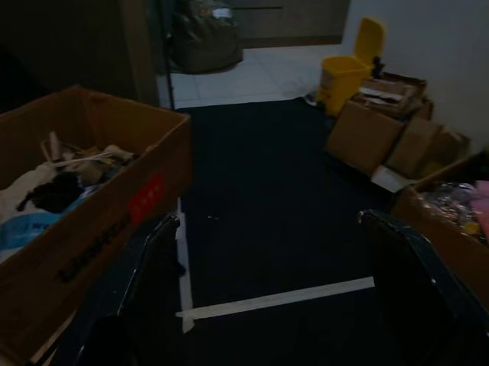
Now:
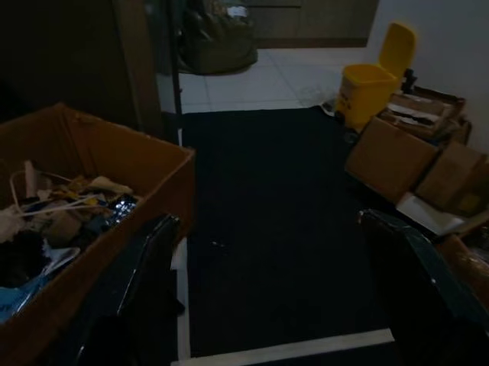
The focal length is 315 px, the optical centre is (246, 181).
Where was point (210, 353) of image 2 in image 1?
[210, 302]
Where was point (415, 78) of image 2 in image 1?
[383, 65]
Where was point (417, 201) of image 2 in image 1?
[388, 172]
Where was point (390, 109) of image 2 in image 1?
[361, 92]
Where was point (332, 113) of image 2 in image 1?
[314, 103]
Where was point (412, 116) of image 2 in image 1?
[380, 97]
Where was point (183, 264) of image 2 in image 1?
[183, 235]
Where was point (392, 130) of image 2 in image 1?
[363, 110]
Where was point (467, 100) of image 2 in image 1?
[428, 82]
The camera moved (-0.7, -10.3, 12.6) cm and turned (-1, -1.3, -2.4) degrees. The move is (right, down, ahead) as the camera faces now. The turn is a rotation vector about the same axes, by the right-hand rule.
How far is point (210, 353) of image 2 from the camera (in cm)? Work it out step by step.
In image 1: (210, 302)
Lens distortion: small
With the camera's turn undone = (210, 302) rotated by (1, 1.3, 2.4) degrees = (213, 294)
Disparity in y = 294 - 353 = -59 px
Pixels from centre = 294 - 181 = 113 px
Depth = (focal length * move down - pixels from centre * move ahead) / disparity = (315 * (-10.3) - 113 * 12.6) / (-59) = (-3244.5 - 1423.8) / (-59) = -4668.3 / (-59) = 79.1 cm
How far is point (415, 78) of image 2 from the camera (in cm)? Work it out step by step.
In image 1: (383, 65)
Lens distortion: small
With the camera's turn undone = (383, 65) rotated by (1, 1.3, 2.4) degrees = (397, 64)
Disparity in x = 397 - 415 = -18 px
Pixels from centre = 397 - 246 = 151 px
Depth = (focal length * move right - pixels from centre * move ahead) / disparity = (315 * (-0.7) - 151 * 12.6) / (-18) = (-220.5 - 1902.6) / (-18) = -2123.1 / (-18) = 117.9 cm
